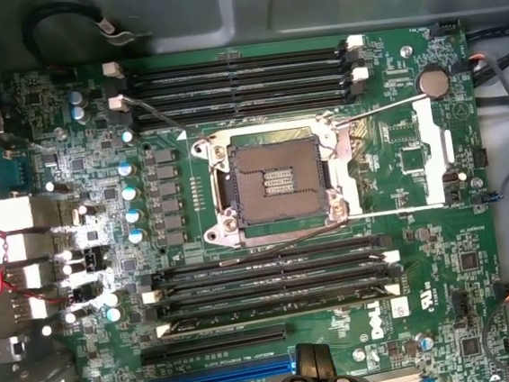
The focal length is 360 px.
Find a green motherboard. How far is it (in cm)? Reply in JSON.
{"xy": [231, 186], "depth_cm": 23.0}
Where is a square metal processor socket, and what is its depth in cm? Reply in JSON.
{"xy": [278, 179], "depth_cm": 23.1}
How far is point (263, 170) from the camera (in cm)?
23.0
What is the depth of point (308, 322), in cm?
23.5
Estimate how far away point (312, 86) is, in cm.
23.2
